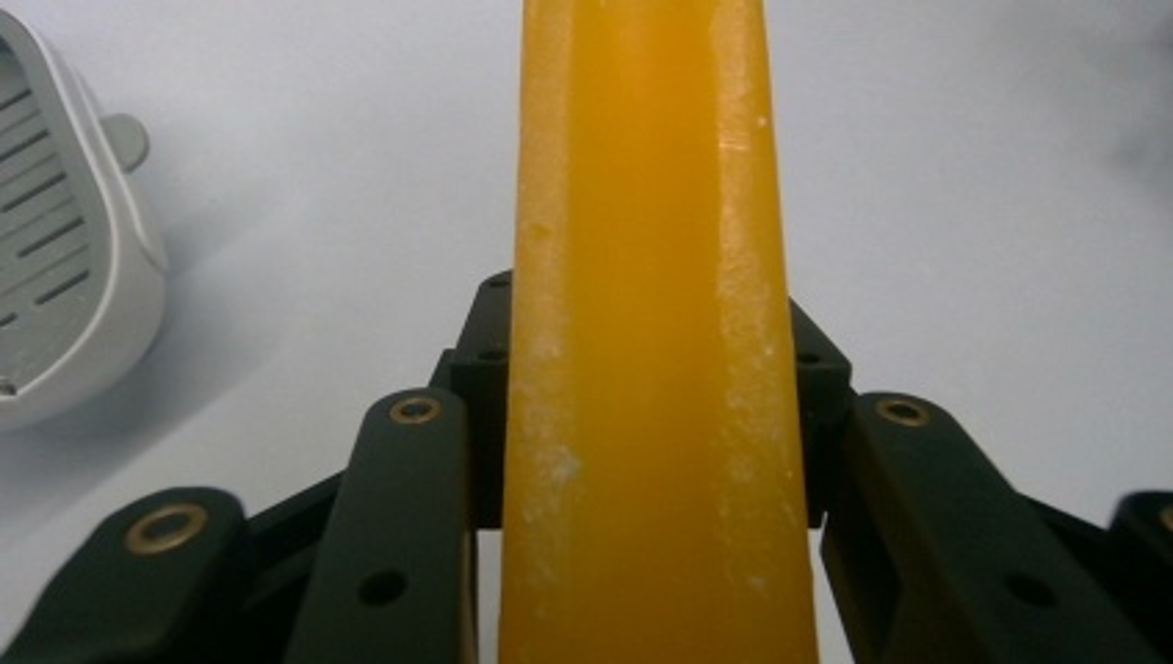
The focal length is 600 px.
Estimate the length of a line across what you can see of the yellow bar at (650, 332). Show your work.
True span: about 3.4 cm
Edge pixels: (513, 332), (787, 332)
Apparent span = 787 - 513 = 274 px
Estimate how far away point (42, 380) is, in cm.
14.8
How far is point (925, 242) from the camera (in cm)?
26.1
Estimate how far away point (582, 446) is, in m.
0.07
